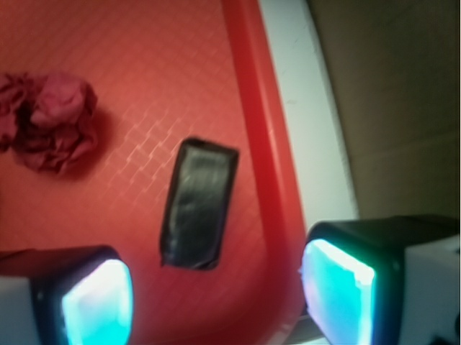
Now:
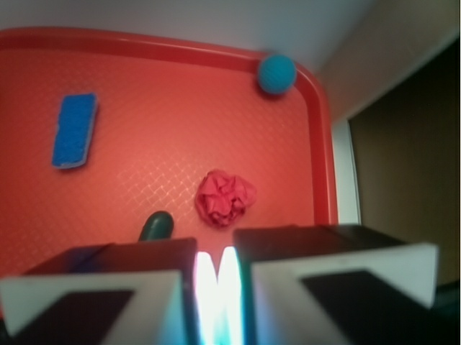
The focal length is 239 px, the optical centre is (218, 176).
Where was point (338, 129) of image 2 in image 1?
out of view
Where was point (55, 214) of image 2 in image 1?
out of view
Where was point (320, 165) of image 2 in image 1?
[240, 38]
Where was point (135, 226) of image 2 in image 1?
out of view
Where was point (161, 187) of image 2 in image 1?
out of view
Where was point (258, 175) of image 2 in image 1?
[131, 75]
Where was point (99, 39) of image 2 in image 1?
out of view
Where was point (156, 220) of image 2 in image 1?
out of view
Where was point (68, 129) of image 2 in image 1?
out of view
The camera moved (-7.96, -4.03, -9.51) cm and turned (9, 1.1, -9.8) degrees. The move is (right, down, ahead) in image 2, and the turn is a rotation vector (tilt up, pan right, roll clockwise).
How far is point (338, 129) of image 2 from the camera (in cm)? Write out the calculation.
In image 1: out of view, so can't triangulate
Depth ~ 25.7 cm
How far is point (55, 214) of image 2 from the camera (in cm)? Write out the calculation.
In image 1: out of view, so can't triangulate
Depth ~ 18.7 cm
